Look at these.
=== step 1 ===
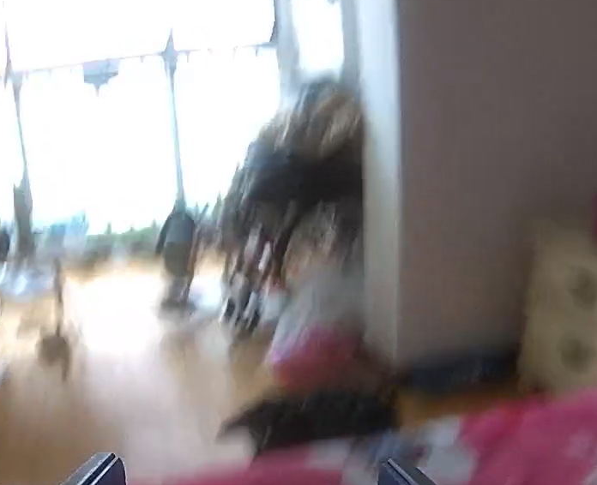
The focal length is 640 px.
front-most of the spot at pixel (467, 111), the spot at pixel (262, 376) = The spot at pixel (467, 111).
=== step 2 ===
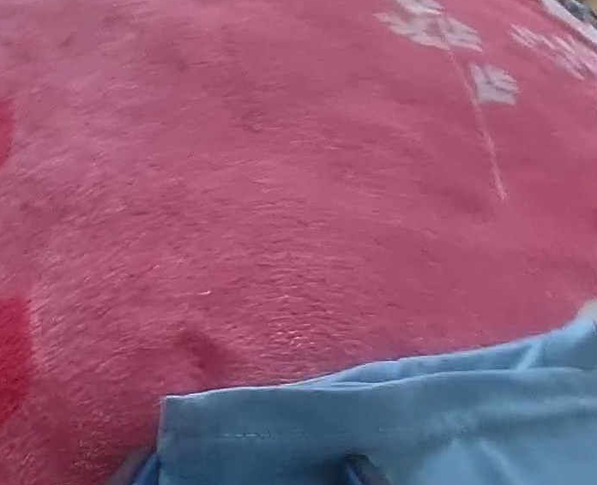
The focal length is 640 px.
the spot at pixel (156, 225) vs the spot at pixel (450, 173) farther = The spot at pixel (450, 173).
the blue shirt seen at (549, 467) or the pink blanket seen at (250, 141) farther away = The pink blanket.
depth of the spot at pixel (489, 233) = 0.26 meters.
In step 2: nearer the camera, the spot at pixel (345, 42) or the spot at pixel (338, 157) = The spot at pixel (338, 157).
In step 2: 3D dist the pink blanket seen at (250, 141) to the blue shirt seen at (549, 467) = 0.16 meters.
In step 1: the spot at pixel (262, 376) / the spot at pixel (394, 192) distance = 0.73 meters.
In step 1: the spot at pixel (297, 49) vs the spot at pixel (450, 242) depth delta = 1.20 meters.
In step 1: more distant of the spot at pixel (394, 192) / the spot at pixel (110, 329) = The spot at pixel (110, 329).
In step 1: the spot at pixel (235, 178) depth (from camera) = 2.20 meters.
